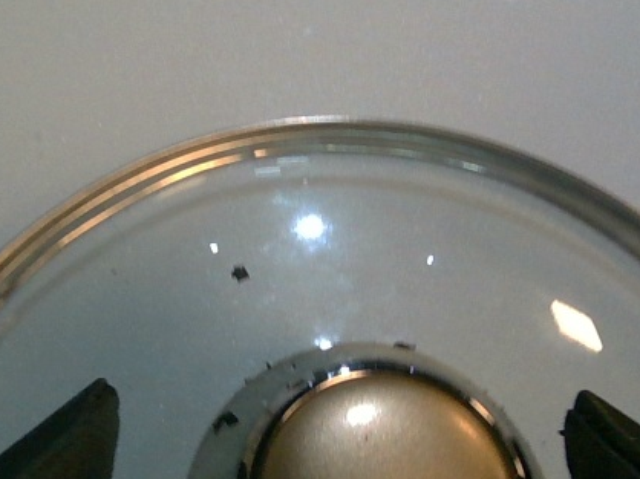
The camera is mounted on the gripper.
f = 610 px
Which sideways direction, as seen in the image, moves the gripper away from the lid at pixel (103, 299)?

Right

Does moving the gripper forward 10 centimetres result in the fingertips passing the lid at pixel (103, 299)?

Yes

